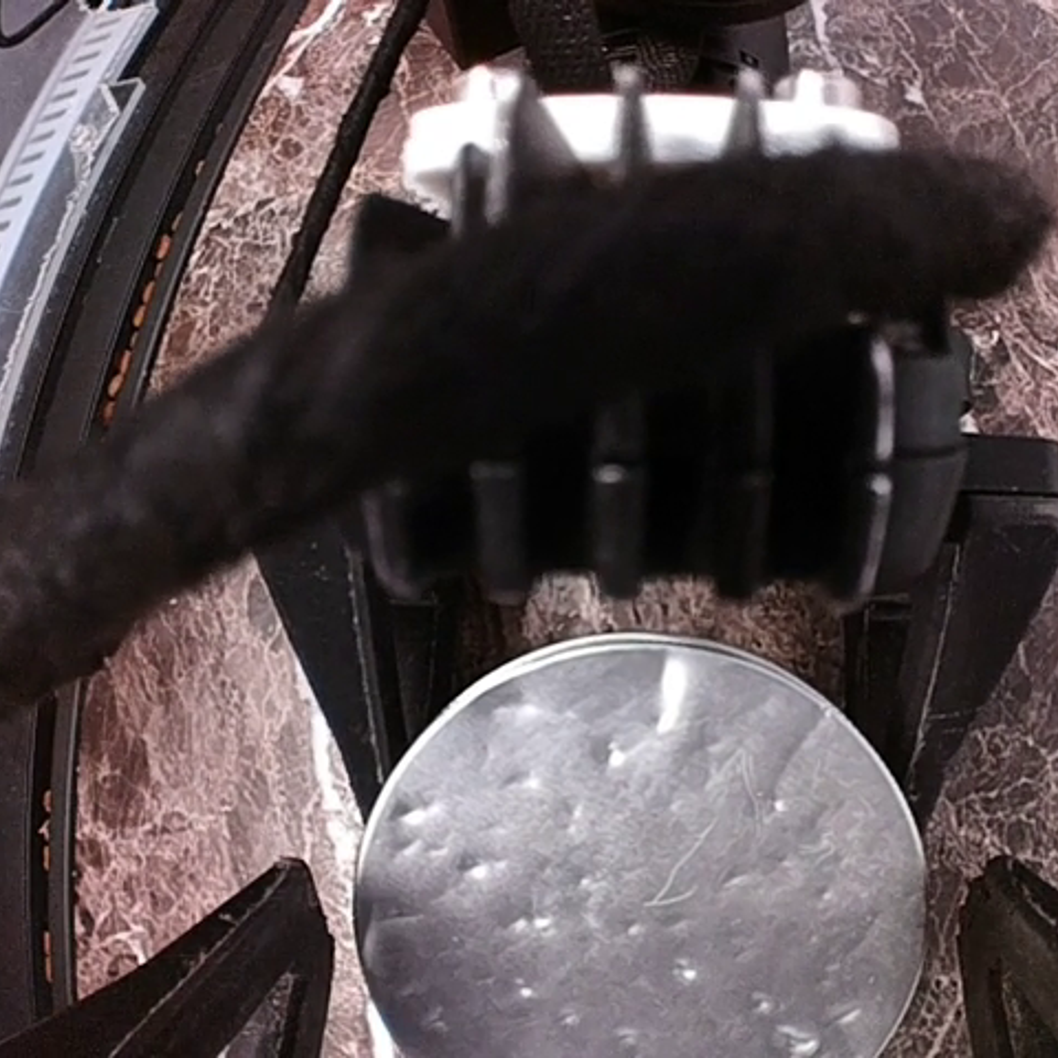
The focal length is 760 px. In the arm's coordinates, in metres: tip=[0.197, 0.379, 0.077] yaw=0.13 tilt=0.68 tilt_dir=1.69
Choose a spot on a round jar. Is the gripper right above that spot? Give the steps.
Round jar: pixel (644, 862)
Spot straight below the gripper: (645, 913)
Error right in the image ≈ -0.001 m
Error up in the image ≈ 0.008 m
Image right, in the arm's axes = (cos(yaw), sin(yaw)) = (cos(0.13), sin(0.13)) = (0.992, 0.130)
Image up, in the arm's axes = (-sin(yaw), cos(yaw)) = (-0.130, 0.992)
Move = error right · image right + error up · image up = -0.001 · (0.992, 0.130) + 0.008 · (-0.130, 0.992) = (-0.002, 0.008) m
Target = tip + move = (0.197, 0.379) + (-0.002, 0.008) = (0.195, 0.387) m
Distance to move = √((-0.002)² + 0.008²) = 0.008 m
Lined up (within 0.02 m)? 0.008 < 0.02, so yes
